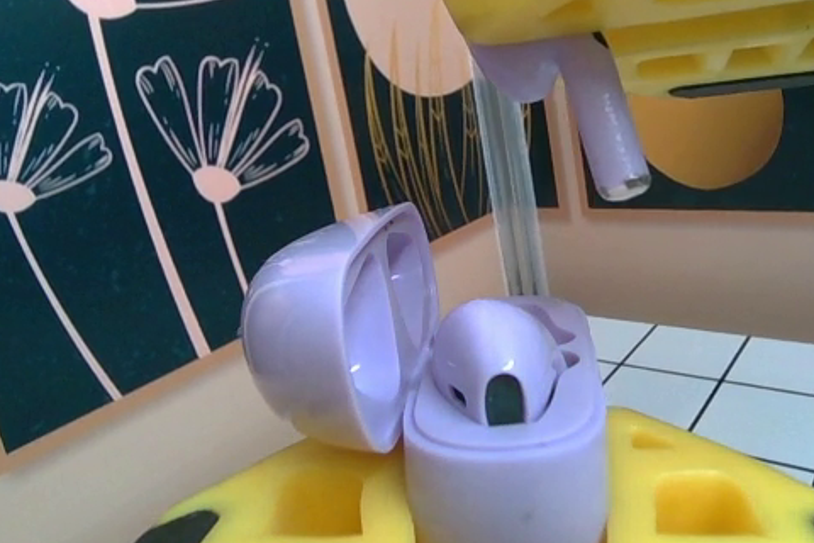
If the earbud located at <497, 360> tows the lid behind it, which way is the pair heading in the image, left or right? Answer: Right
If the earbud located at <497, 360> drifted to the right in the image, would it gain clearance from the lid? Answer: Yes
